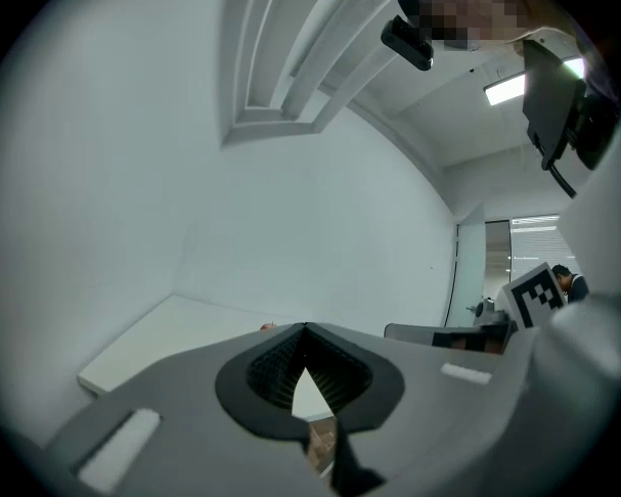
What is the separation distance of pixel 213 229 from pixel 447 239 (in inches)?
102.95

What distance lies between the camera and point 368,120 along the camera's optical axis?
1.397 metres

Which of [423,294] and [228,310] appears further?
[423,294]

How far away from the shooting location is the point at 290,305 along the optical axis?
0.818 m

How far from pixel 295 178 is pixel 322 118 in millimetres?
483

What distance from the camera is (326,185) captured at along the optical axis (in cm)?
94.6

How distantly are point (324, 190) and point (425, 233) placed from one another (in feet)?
4.134

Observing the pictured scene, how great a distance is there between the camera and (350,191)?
3.360ft

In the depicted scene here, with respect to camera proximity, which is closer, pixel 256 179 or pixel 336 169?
pixel 256 179

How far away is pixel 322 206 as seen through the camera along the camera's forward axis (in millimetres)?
927

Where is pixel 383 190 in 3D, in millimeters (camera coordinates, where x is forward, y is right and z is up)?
(1169, 600, 480)

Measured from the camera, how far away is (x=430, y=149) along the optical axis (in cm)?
202.3

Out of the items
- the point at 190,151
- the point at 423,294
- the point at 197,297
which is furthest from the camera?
the point at 423,294

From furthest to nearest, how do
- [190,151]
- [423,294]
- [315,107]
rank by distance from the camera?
[423,294], [315,107], [190,151]

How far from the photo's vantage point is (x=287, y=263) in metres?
0.825

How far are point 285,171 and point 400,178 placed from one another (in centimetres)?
113.6

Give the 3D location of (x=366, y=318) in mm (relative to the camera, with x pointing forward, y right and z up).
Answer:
(1045, 417, -518)

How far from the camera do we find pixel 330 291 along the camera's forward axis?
3.039ft

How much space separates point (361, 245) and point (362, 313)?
486 millimetres

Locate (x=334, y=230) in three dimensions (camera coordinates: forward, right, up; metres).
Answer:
(0.953, 0.147, 0.112)

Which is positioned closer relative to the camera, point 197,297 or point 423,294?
point 197,297

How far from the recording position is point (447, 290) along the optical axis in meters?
1.732

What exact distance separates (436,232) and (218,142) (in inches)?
88.16
